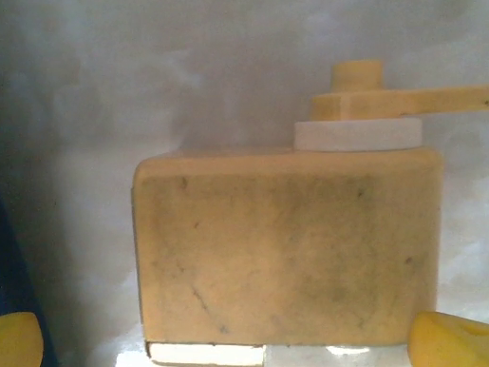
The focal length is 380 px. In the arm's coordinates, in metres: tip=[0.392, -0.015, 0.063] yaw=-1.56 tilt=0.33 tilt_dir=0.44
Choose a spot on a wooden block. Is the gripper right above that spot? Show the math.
Wooden block: pixel (285, 253)
Spot straight below the gripper: (228, 320)
Offset right in the picture ≈ 0.014 m
Offset up in the picture ≈ 0.019 m
Picture right, in the arm's axes = (cos(yaw), sin(yaw)) = (cos(-1.56), sin(-1.56)) = (0.011, -1.000)
Picture up, in the arm's axes = (-sin(yaw), cos(yaw)) = (1.000, 0.011)
Move = offset right × picture right + offset up × picture up = 0.014 × (0.011, -1.000) + 0.019 × (1.000, 0.011) = (0.019, -0.014) m
Target = tip + move = (0.392, -0.015) + (0.019, -0.014) = (0.411, -0.029) m
Distance to move = √(0.019² + (-0.014)²) = 0.024 m
Lined up (within 0.02 m)? 0.024 ≥ 0.02, so no
